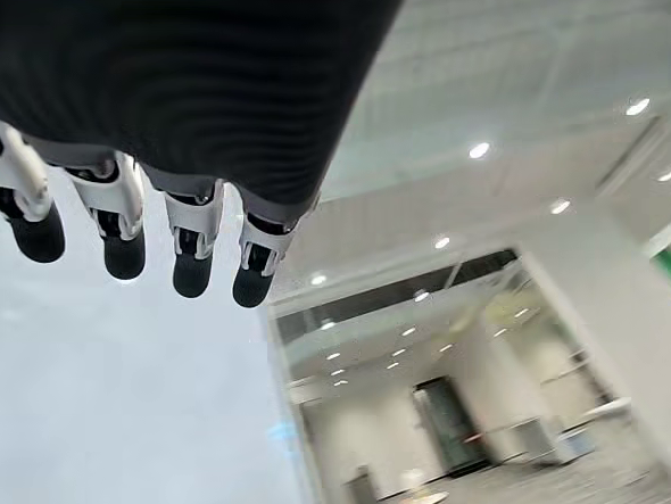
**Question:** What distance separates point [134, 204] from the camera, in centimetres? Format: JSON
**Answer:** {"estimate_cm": 10.7}

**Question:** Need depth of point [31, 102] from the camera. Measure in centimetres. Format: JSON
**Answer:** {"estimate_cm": 4.8}

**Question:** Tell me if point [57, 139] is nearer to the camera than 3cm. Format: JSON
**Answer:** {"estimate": false}

